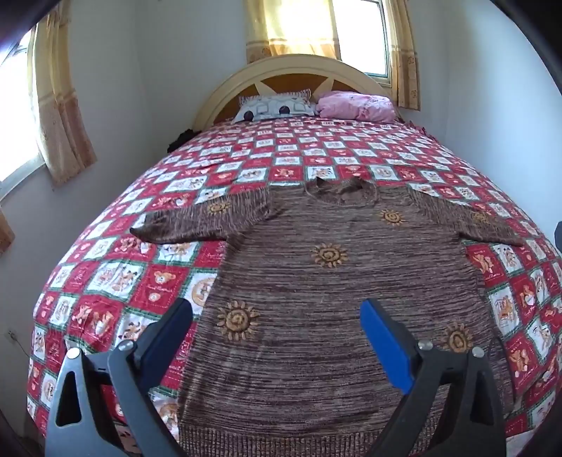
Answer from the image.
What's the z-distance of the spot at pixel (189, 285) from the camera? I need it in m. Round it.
0.30 m.
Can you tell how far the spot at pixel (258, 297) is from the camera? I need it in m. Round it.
0.27 m.
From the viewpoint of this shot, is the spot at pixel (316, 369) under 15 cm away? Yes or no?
No.
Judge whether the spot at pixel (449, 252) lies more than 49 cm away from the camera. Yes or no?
No.
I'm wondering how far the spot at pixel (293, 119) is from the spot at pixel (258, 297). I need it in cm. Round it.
135 cm.
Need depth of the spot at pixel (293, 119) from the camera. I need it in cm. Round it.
128 cm.
